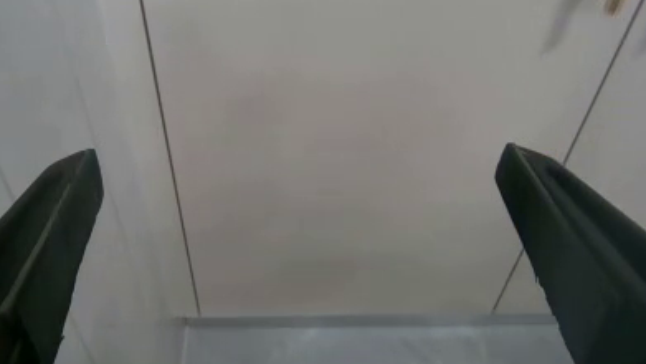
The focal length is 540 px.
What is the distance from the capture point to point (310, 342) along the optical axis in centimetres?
82.7

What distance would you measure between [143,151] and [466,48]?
0.317 m

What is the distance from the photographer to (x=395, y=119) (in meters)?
0.515

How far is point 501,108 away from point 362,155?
13.4cm

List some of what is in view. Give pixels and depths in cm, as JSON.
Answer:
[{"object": "white cabinet door", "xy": [364, 101], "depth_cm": 49.7}]

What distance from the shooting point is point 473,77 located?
1.587 ft

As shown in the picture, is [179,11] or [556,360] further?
[556,360]

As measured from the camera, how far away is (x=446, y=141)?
1.762 feet

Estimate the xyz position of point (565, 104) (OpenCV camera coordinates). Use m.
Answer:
(0.216, -0.069, 0.511)

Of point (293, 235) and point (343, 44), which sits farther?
point (293, 235)

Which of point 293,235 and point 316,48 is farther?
point 293,235

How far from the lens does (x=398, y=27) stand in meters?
0.446

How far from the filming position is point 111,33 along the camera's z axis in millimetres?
440

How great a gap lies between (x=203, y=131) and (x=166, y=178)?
8.1 cm

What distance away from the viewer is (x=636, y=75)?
0.477 m

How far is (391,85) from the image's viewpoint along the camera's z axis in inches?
19.15

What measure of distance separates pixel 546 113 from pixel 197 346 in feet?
1.911

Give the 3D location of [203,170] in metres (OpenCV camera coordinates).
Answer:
(-0.124, -0.011, 0.546)
